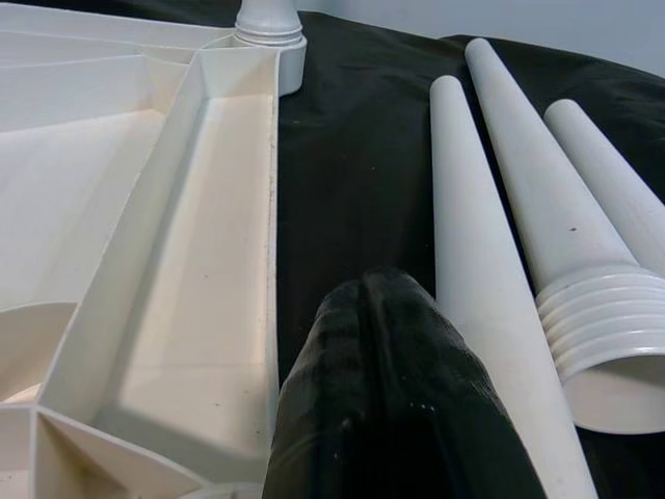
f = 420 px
Along the viewing direction, how far away is the spot at [58, 455]? Give it in cm. Return JSON. -> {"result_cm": 9}
Need depth of the spot at [194, 59] from the camera. Give it in cm. Return JSON. -> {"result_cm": 26}
What depth does the camera see the spot at [294, 43] at? Give it in cm. Return JSON. -> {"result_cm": 29}
Compare the depth of the spot at [519, 198] and the spot at [232, 264]. Which is farther? Return JSON. -> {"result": "spot at [519, 198]"}
How far away does the spot at [246, 149] sit from the point where this was shot? Give it in cm. Return JSON. -> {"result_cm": 24}
How far away does the spot at [263, 311] sit from the point where this was shot? Give it in cm. Return JSON. -> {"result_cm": 15}
